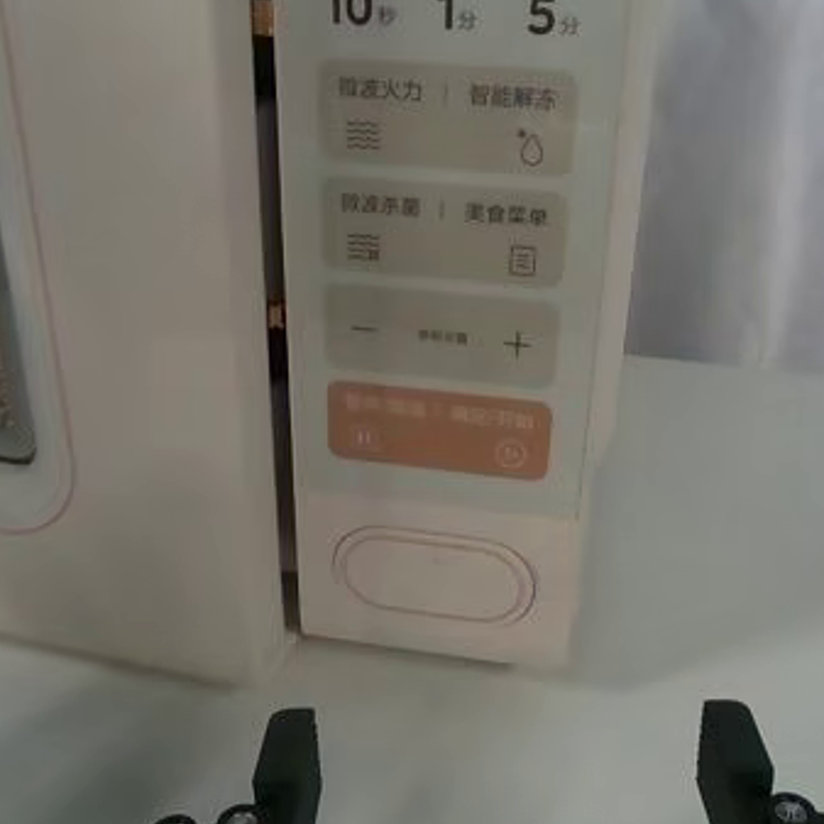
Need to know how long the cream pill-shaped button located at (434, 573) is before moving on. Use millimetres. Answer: Probably 57 mm.
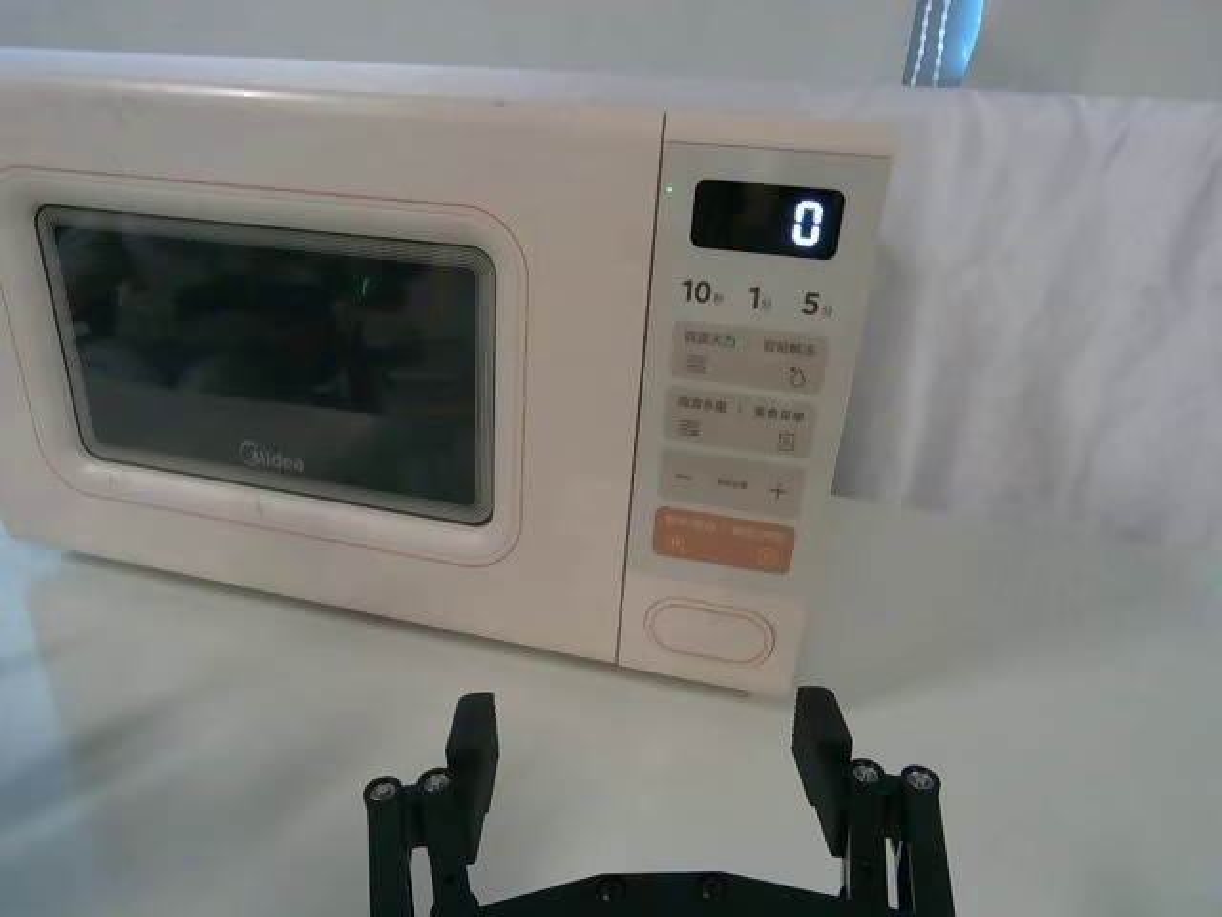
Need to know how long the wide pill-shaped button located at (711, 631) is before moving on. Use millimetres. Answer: Probably 58 mm.
